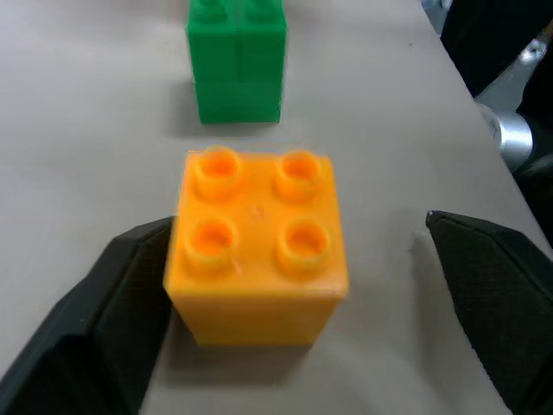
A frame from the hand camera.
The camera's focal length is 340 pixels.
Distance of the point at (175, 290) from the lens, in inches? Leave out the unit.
2.4
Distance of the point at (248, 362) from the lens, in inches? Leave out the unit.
3.3
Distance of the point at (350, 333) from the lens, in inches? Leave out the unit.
3.5
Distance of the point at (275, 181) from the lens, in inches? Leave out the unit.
3.0
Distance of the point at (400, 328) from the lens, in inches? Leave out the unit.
3.6
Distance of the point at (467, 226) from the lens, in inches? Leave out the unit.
3.2
